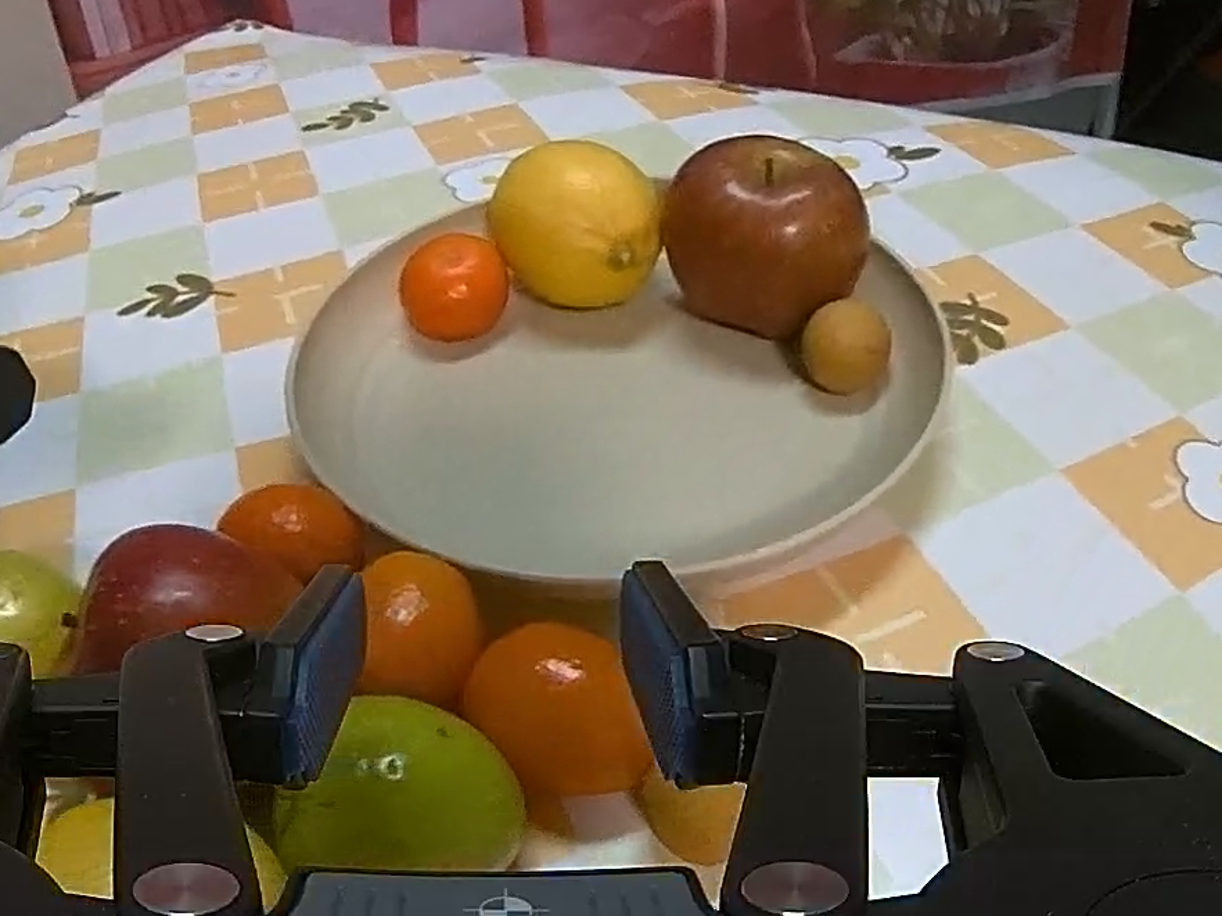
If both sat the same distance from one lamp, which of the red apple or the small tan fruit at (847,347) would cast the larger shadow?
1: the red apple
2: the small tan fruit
1
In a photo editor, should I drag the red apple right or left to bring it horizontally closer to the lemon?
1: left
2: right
1
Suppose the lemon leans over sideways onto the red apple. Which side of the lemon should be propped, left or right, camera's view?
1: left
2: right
2
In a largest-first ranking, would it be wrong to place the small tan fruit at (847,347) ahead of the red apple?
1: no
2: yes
2
